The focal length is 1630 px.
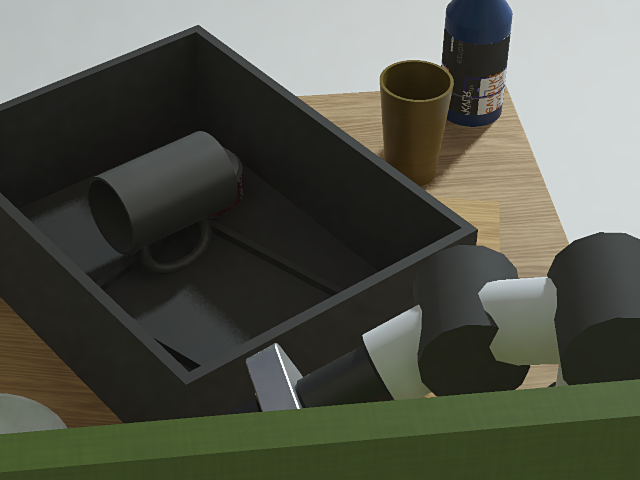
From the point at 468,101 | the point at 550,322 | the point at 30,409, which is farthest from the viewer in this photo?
the point at 468,101

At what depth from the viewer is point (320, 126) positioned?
1483 millimetres

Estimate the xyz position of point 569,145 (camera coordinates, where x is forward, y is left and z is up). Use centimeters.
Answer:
(288.3, -44.1, 16.7)

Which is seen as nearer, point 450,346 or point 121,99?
point 450,346

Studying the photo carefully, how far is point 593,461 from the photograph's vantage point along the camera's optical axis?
2.179ft

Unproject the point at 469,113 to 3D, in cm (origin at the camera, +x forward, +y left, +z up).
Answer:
(167.7, -15.4, 13.0)

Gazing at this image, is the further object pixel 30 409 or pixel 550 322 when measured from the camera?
pixel 30 409

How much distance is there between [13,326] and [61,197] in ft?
0.596

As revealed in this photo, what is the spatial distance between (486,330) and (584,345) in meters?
0.088

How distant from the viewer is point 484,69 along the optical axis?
5.390 feet

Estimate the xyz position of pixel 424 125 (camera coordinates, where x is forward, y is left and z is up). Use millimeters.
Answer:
(1551, -99, 109)

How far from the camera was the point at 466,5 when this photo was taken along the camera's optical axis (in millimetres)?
1614

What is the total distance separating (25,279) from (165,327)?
0.129 m

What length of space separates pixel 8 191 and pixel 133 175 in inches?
6.74

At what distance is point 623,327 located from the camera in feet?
3.322

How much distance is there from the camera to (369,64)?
10.064 feet

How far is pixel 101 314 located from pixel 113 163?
0.346 m

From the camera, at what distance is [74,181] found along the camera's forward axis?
1.593m

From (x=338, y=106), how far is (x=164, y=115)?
195mm

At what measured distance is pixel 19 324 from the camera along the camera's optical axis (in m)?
1.443

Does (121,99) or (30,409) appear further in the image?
(121,99)

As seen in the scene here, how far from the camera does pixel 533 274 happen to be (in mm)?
1510

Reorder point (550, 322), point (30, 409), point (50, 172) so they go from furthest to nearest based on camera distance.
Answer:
point (50, 172) > point (30, 409) > point (550, 322)
